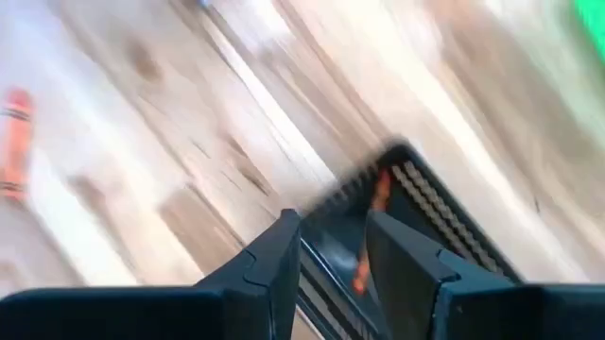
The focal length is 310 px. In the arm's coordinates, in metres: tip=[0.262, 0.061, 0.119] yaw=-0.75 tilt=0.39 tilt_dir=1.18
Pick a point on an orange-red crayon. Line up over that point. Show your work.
Orange-red crayon: at (380, 195)
Going straight down, the gripper lands at: (345, 194)
Gap right in the picture ≈ 0.026 m
Gap up in the picture ≈ 0.000 m
Picture right, in the arm's axes = (cos(yaw), sin(yaw)) = (cos(-0.75), sin(-0.75)) = (0.732, -0.682)
Picture up, in the arm's axes = (-sin(yaw), cos(yaw)) = (0.682, 0.732)
Move = gap right · picture right + gap up · picture up = 0.026 · (0.732, -0.682) + 0.000 · (0.682, 0.732) = (0.019, -0.018) m
Goal = tip + move = (0.262, 0.061) + (0.019, -0.018) = (0.281, 0.043) m
Distance to move = √(0.019² + (-0.018)²) = 0.026 m
Lined up to begin with (within 0.02 m)? 0.026 ≥ 0.02, so no
